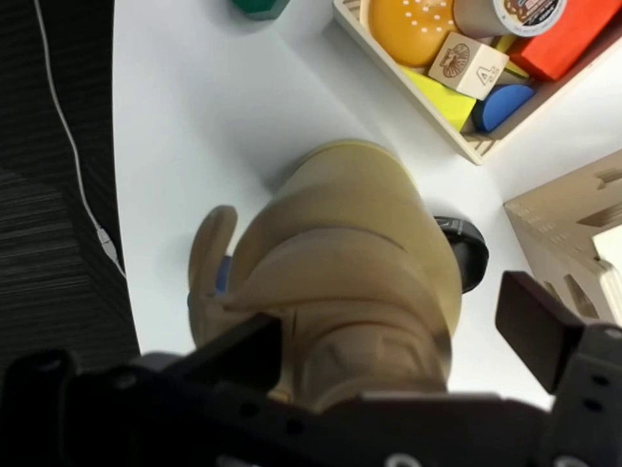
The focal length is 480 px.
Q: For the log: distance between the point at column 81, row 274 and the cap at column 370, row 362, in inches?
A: Roughly 50.4 in.
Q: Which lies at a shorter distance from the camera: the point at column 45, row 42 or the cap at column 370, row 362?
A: The cap at column 370, row 362 is nearer.
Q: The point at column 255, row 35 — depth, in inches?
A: It's about 13.2 in away.
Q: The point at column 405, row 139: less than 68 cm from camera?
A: Yes
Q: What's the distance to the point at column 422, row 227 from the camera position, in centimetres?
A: Somewhere near 19.8 cm.
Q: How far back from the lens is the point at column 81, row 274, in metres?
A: Maybe 1.236 m.
